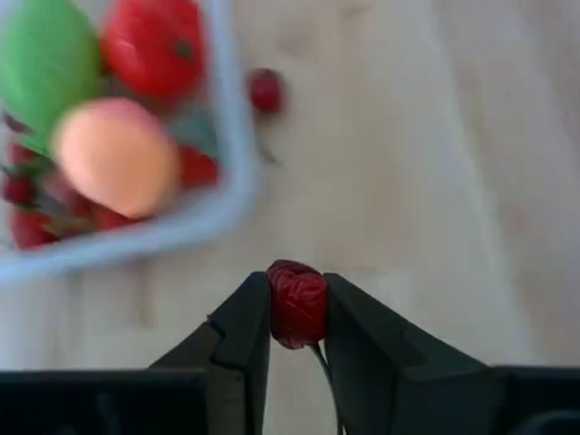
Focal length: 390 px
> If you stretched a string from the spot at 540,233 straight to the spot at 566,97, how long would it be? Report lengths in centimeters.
I'd say 7.5 centimeters.
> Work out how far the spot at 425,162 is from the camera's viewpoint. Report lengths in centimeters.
I'd estimate 21.0 centimeters.
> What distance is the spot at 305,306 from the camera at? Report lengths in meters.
Around 0.093 meters.
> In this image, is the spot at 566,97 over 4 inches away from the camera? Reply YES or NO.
YES
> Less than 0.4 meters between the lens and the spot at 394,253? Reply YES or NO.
YES
